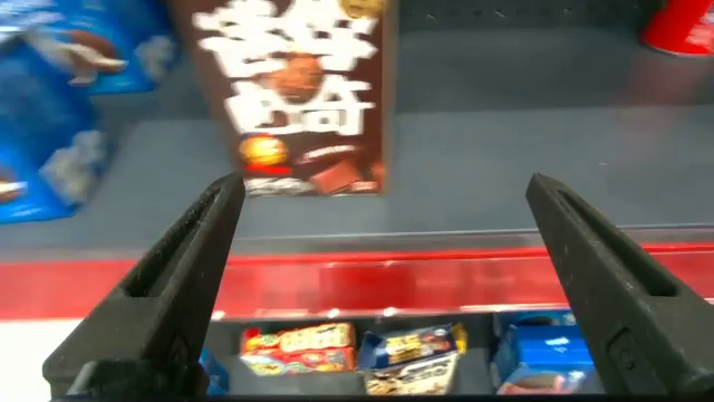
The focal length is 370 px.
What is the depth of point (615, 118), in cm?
27.4
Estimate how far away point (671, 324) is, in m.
0.070
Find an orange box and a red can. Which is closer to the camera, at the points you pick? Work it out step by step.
Orange box: at (308, 350), depth: about 48.0 cm
Red can: at (677, 34), depth: about 33.4 cm
Depths: 33.4 < 48.0
Answer: red can
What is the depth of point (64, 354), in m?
0.065
